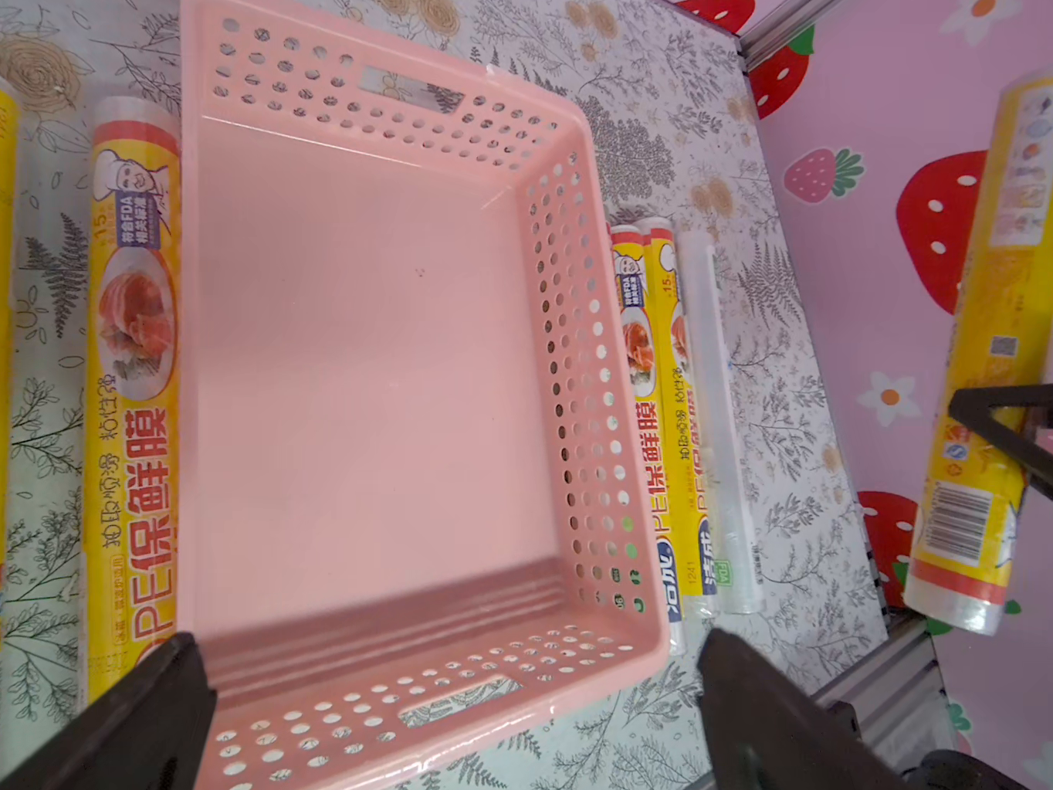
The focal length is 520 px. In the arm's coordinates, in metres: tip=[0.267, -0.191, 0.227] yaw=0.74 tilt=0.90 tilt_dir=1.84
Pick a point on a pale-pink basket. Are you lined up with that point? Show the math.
Pale-pink basket: at (420, 566)
Where the gripper would land if it went straight down: (262, 571)
Offset right in the picture ~ 0.090 m
Offset up in the picture ~ -0.001 m
Picture right, in the arm's axes = (cos(yaw), sin(yaw)) = (cos(0.74), sin(0.74)) = (0.738, 0.674)
Picture up, in the arm's axes = (-sin(yaw), cos(yaw)) = (-0.674, 0.738)
Move = offset right * picture right + offset up * picture up = 0.090 * (0.738, 0.674) + (-0.001) * (-0.674, 0.738) = (0.067, 0.060) m
Target = tip + move = (0.267, -0.191) + (0.067, 0.060) = (0.334, -0.131) m
Distance to move = sqrt(0.067**2 + 0.060**2) = 0.090 m
Lined up (within 0.02 m)? 0.090 >= 0.02, so no
